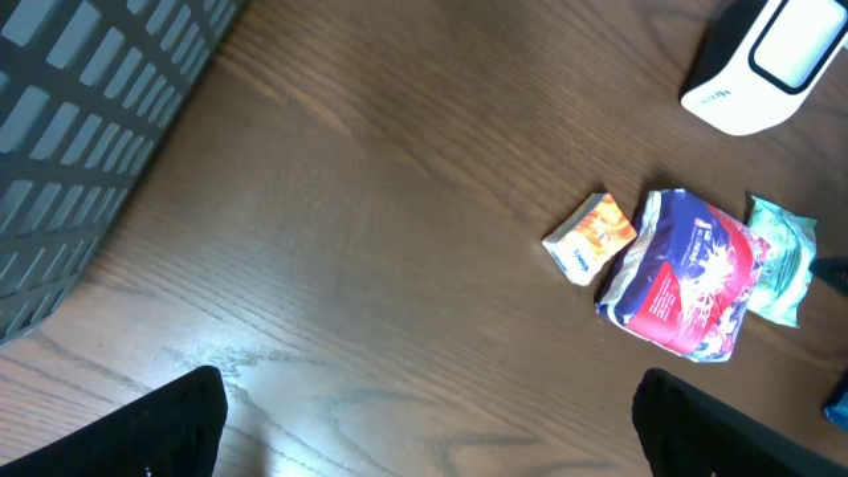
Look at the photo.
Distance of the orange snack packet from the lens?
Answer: 383 mm.
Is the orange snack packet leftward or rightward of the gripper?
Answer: Right.
